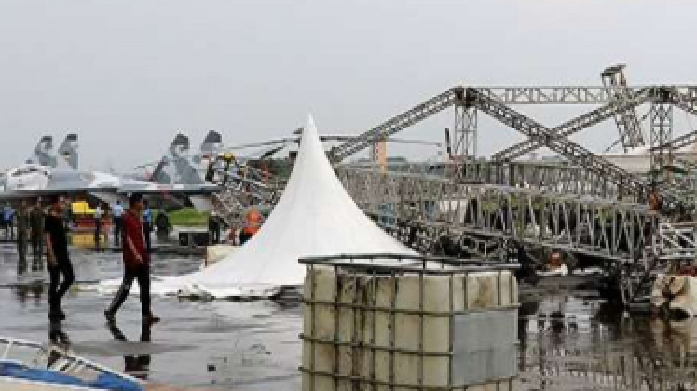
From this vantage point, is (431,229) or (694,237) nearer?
(694,237)

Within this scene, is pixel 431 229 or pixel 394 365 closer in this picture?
pixel 394 365

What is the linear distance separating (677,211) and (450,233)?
5500 mm

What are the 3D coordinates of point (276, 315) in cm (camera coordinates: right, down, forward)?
(-120, 201, 1920)

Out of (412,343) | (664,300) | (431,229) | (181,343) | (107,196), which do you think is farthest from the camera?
(107,196)

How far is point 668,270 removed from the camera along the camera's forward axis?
70.0ft

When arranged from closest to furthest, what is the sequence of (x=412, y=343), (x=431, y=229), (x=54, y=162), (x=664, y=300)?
(x=412, y=343) → (x=664, y=300) → (x=431, y=229) → (x=54, y=162)

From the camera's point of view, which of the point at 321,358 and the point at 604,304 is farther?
the point at 604,304

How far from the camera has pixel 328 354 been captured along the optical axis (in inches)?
325

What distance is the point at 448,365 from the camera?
7640 millimetres

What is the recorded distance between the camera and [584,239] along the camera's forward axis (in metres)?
24.5

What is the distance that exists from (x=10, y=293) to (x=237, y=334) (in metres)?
8.66

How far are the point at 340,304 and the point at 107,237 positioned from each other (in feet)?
136

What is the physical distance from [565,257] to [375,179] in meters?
5.39

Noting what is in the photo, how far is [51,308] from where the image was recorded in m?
19.1

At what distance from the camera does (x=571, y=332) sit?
57.4 feet

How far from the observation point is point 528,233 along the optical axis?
25090 mm

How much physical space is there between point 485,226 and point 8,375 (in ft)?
61.6

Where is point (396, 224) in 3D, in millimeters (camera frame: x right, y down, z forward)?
(1171, 715, 28491)

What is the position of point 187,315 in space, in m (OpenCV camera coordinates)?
(-2.70, 2.01, 19.27)

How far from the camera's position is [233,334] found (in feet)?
54.7

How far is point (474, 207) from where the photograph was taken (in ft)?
89.3

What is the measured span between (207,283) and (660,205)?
9013 millimetres
